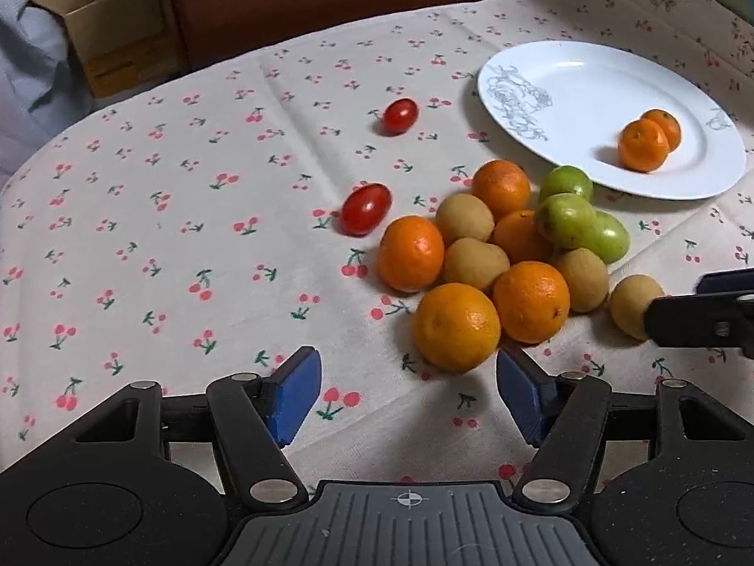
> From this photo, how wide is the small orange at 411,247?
2.8 cm.
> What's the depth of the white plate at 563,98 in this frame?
32.2 cm.
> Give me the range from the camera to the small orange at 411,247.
19.7 cm.
